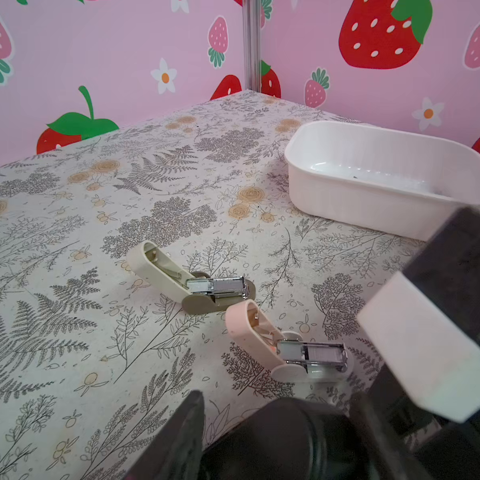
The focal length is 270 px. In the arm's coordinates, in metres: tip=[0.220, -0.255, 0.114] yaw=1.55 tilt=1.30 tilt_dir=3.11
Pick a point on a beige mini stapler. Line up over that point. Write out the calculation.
Beige mini stapler: pixel (189, 282)
Going straight down, the gripper lands at: (277, 406)
Offset right in the picture ≈ -0.078 m
Offset up in the picture ≈ 0.127 m
Picture right, in the arm's axes = (cos(yaw), sin(yaw)) = (cos(1.55), sin(1.55)) = (0.021, 1.000)
Picture up, in the arm's axes = (-sin(yaw), cos(yaw)) = (-1.000, 0.021)
Move = offset right * picture right + offset up * picture up = -0.078 * (0.021, 1.000) + 0.127 * (-1.000, 0.021) = (-0.129, -0.075) m
New position = tip + move = (0.220, -0.255) + (-0.129, -0.075) = (0.091, -0.330) m
Distance to move = sqrt((-0.129)^2 + (-0.075)^2) = 0.149 m
Lined up to begin with (within 0.02 m)? 0.149 >= 0.02, so no
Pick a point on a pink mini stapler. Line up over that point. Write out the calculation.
Pink mini stapler: pixel (281, 345)
Going straight down, the gripper lands at: (277, 406)
Offset right in the picture ≈ 0.005 m
Offset up in the picture ≈ 0.072 m
Picture right, in the arm's axes = (cos(yaw), sin(yaw)) = (cos(1.55), sin(1.55)) = (0.021, 1.000)
Picture up, in the arm's axes = (-sin(yaw), cos(yaw)) = (-1.000, 0.021)
Move = offset right * picture right + offset up * picture up = 0.005 * (0.021, 1.000) + 0.072 * (-1.000, 0.021) = (-0.072, 0.007) m
New position = tip + move = (0.220, -0.255) + (-0.072, 0.007) = (0.148, -0.248) m
Distance to move = sqrt((-0.072)^2 + 0.007^2) = 0.072 m
Lined up to begin with (within 0.02 m)? 0.072 >= 0.02, so no
